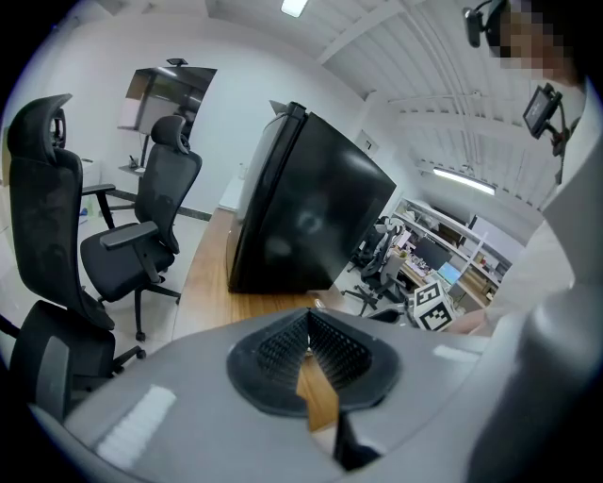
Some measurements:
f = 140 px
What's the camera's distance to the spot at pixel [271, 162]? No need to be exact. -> 10 inches
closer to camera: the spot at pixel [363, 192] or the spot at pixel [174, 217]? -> the spot at pixel [363, 192]
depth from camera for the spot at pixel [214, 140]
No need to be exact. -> 54 inches
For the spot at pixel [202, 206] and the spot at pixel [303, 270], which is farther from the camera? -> the spot at pixel [202, 206]
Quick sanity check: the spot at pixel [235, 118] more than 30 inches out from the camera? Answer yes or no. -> yes
